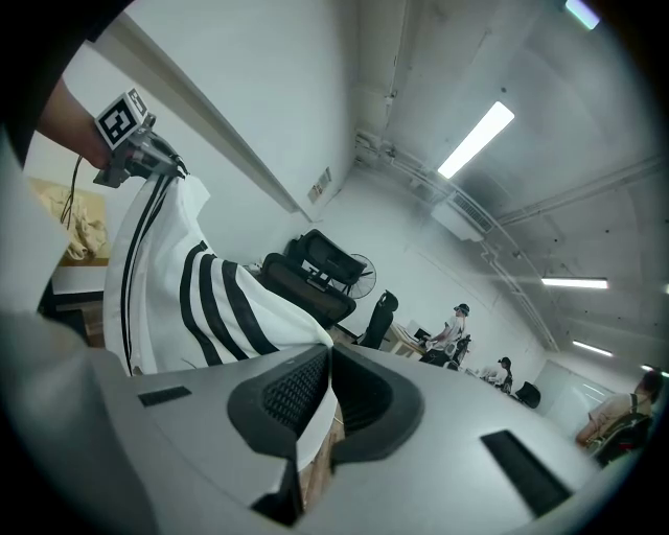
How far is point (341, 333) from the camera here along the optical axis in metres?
2.949

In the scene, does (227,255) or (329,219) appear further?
(329,219)

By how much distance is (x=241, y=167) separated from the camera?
4.116 feet

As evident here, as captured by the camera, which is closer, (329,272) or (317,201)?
(329,272)

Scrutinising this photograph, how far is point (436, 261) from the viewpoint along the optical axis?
2.970 metres

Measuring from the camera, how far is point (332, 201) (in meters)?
3.173

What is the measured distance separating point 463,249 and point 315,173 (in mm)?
3368

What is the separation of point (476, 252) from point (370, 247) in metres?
2.496

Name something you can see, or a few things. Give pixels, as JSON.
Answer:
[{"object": "striped cloth", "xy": [220, 302]}]

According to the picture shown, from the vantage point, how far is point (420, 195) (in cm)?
293.1

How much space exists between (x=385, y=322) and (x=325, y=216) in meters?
2.402

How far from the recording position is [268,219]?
2.076 meters

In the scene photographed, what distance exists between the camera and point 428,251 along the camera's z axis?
2993 millimetres

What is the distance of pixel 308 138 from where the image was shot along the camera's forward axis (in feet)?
4.854

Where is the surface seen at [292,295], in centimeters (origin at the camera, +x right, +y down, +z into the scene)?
(-20.9, 15.3, 78.1)

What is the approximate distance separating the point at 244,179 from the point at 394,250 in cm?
278.1

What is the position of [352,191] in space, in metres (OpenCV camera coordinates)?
(0.409, -1.542, 3.143)

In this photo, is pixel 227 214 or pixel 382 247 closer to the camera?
pixel 227 214
